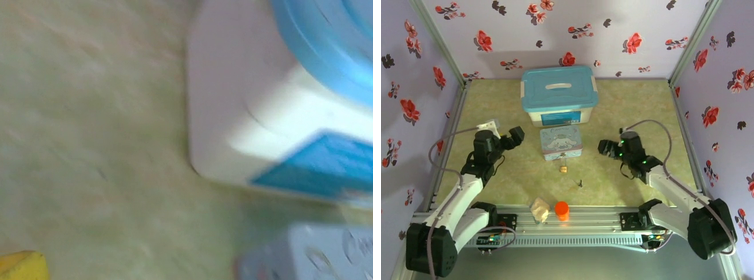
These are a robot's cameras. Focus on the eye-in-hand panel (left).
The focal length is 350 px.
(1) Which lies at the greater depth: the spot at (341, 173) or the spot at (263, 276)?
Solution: The spot at (341, 173).
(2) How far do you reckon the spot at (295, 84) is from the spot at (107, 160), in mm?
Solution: 161 mm.
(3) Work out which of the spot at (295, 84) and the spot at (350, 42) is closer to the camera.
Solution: The spot at (350, 42).
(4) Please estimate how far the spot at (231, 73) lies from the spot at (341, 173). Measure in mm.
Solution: 134 mm.
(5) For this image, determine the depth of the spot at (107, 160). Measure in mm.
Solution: 282 mm.
